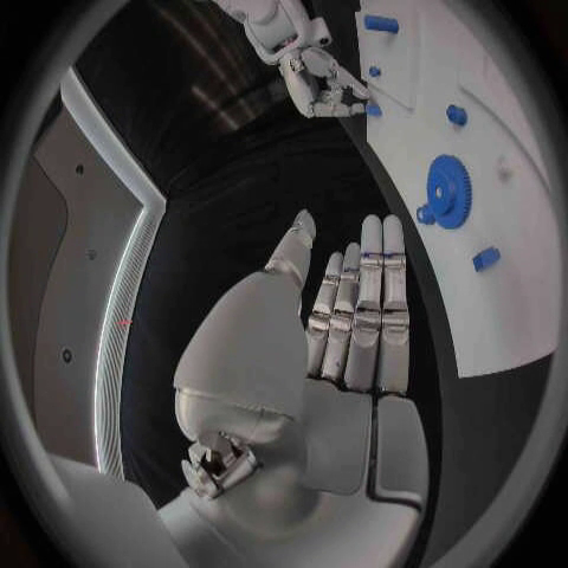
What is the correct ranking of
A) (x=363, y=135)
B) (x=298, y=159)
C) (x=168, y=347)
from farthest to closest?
(x=298, y=159), (x=168, y=347), (x=363, y=135)

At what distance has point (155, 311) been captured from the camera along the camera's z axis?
82.1 centimetres

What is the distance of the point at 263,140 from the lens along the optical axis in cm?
106.4

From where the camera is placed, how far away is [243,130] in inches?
41.36

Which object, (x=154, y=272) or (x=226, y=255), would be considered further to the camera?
(x=154, y=272)

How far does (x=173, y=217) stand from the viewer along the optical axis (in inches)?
46.22

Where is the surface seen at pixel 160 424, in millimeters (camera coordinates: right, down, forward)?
(-629, 555, 549)

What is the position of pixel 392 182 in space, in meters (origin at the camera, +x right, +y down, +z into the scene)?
(0.148, -0.115, 0.183)

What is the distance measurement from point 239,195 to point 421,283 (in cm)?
99.2

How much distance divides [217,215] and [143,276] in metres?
0.798

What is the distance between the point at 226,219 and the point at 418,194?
36.13 inches

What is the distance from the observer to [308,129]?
3.207 feet

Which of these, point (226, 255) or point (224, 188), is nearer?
point (226, 255)

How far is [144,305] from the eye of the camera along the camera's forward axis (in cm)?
88.6

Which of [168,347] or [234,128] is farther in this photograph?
[234,128]

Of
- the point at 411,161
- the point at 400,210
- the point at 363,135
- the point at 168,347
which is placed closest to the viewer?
the point at 411,161

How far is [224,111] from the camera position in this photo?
2.969ft

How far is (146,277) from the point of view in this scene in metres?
1.009

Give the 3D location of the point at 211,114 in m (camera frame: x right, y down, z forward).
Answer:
(-0.568, -1.032, 0.890)

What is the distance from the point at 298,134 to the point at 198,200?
0.864 m

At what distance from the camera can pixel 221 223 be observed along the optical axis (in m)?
0.881

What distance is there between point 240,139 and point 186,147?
484mm

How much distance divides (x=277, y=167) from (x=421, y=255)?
3.190 ft
